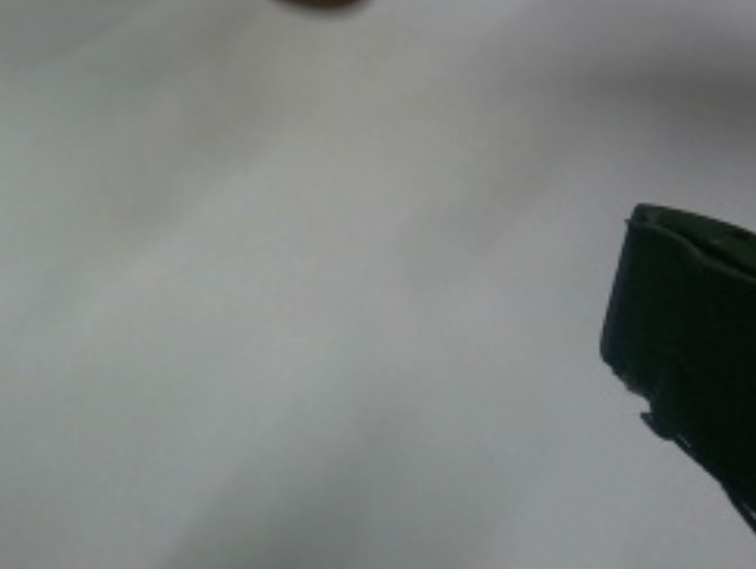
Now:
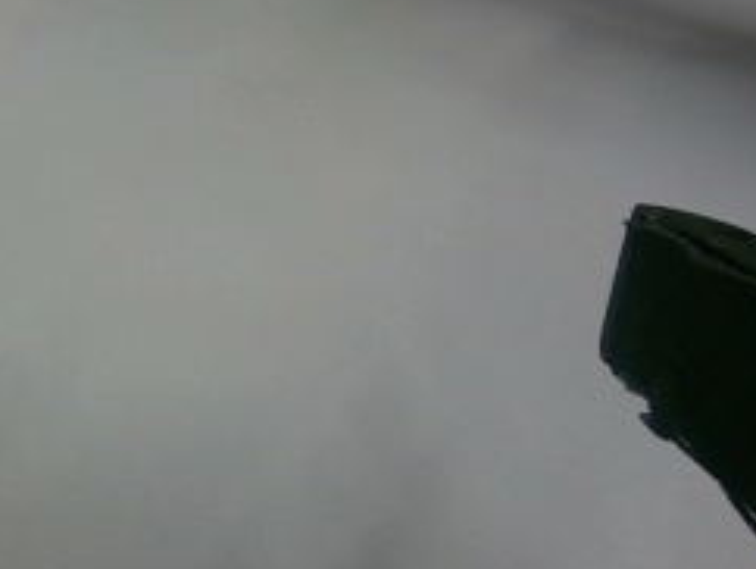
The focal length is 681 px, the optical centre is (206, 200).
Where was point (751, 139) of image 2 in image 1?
[738, 188]
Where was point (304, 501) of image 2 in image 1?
out of view
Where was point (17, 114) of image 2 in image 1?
out of view
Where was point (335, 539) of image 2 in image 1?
out of view
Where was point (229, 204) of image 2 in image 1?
[135, 295]
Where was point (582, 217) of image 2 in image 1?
[545, 302]
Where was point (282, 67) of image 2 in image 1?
[216, 97]
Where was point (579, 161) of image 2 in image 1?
[546, 223]
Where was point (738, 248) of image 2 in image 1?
on the gripper
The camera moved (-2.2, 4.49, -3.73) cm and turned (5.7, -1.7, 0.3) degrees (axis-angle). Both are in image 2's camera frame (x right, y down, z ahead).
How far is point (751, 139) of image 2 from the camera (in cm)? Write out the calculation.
Match in image 1: (738, 188)
Lens distortion: small
Without the rotation = (738, 188) rotated by (-5.7, 1.7, -0.3) degrees = (773, 253)
Parallax in y = 253 − 139 = 114 px
Pixels from centre = 253 − 200 = 53 px
Depth = (focal length × move down − pixels from centre × move ahead) ÷ parallax = (681 × 4.49 − 53 × (-3.73)) ÷ 114 = (3057.69 − (-197.69)) ÷ 114 = 3255.38 ÷ 114 = 28.6 cm
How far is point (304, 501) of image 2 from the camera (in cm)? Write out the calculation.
Match in image 1: out of view, so can't triangulate
Estimated depth ≈ 15.5 cm
